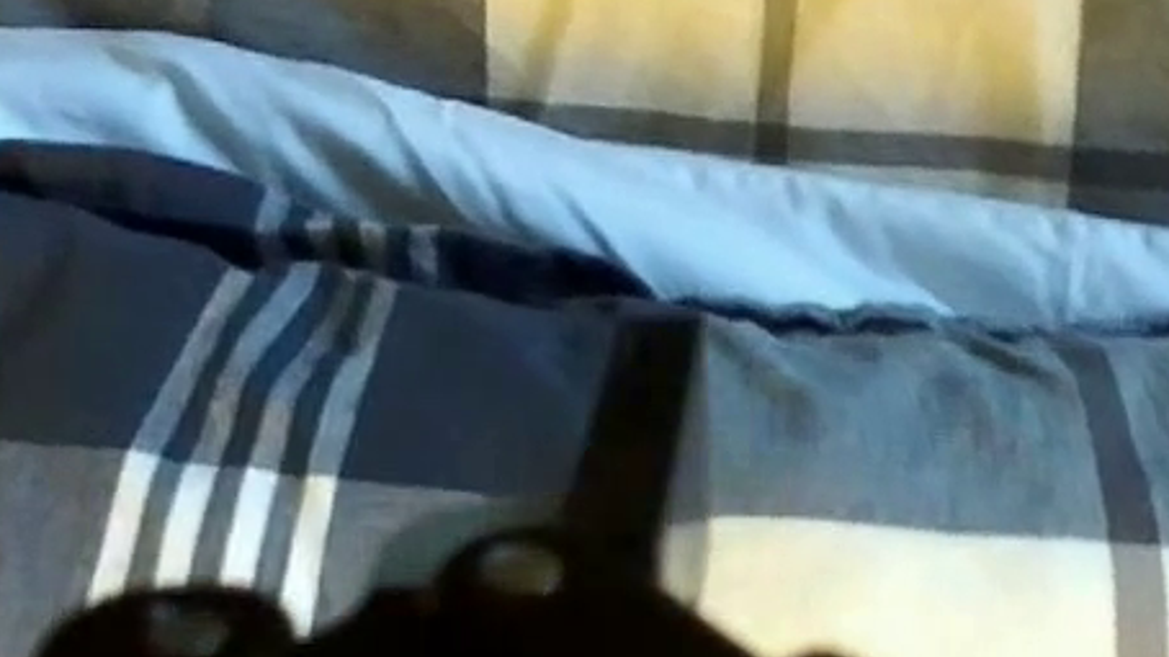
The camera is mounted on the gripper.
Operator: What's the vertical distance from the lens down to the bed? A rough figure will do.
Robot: 0.49 m
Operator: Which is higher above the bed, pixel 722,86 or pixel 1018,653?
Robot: pixel 1018,653
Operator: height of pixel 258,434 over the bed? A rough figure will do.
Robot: 0.18 m
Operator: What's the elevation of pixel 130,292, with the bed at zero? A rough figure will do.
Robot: 0.15 m
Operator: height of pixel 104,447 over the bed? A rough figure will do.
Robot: 0.18 m
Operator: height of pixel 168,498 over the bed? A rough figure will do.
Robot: 0.19 m
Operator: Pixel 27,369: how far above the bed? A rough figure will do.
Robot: 0.17 m
